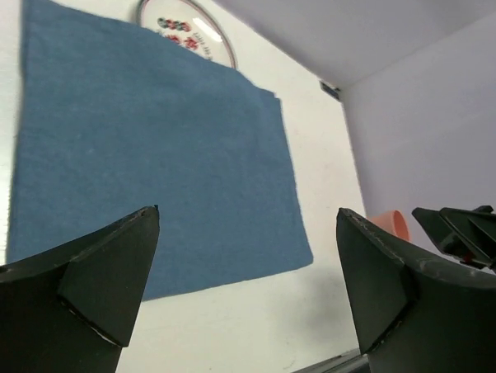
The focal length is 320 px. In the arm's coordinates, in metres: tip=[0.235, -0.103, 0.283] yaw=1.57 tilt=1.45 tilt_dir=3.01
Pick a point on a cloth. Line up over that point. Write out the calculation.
Cloth: at (134, 121)
Going straight down, the gripper lands at: (50, 286)
Offset right in the picture ≈ 0.039 m
Offset up in the picture ≈ 0.220 m
Picture right, in the arm's axes = (cos(yaw), sin(yaw)) = (cos(1.57), sin(1.57)) = (0.001, 1.000)
Picture up, in the arm's axes = (-sin(yaw), cos(yaw)) = (-1.000, 0.001)
Move = offset right × picture right + offset up × picture up = 0.039 × (0.001, 1.000) + 0.220 × (-1.000, 0.001) = (-0.220, 0.039) m
New position = tip + move = (0.235, -0.103) + (-0.220, 0.039) = (0.015, -0.064) m
Distance to move = √((-0.220)² + 0.039²) = 0.223 m
Already lined up (within 0.02 m)? 0.223 ≥ 0.02, so no
